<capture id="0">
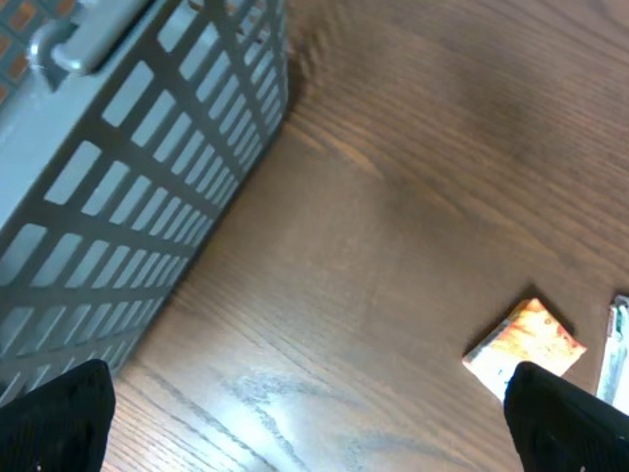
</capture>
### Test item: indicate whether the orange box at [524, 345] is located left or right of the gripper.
Right.

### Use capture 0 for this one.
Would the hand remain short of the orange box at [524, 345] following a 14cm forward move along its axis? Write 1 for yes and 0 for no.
1

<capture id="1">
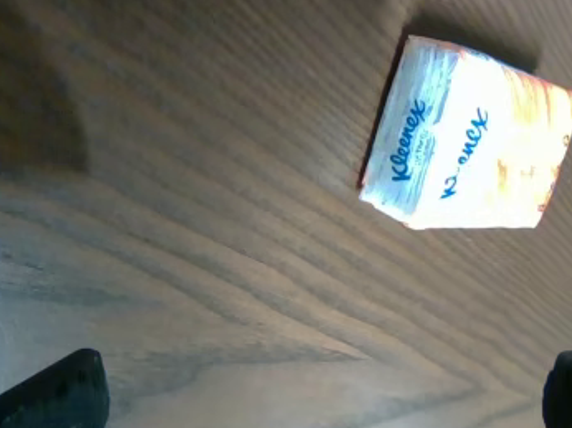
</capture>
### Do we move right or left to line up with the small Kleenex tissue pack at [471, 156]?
Right.

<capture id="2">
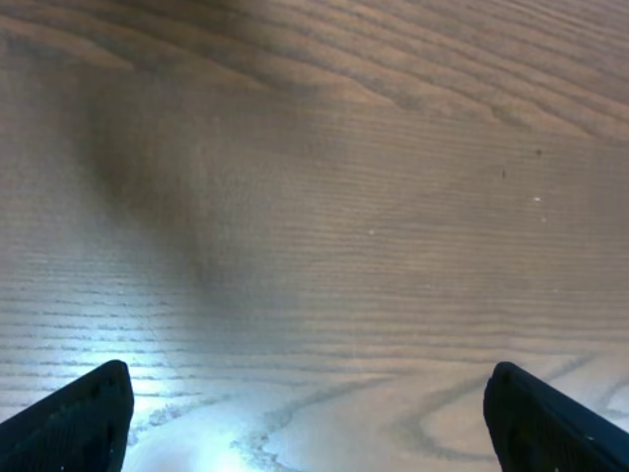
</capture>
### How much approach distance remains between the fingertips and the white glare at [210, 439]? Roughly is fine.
10cm.

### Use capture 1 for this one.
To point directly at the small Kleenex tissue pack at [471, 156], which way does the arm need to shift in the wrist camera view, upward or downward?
Up.

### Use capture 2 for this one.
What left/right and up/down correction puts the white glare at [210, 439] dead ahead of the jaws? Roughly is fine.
6cm left and 15cm down.

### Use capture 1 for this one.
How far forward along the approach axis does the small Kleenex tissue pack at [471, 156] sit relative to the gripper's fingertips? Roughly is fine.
8cm.

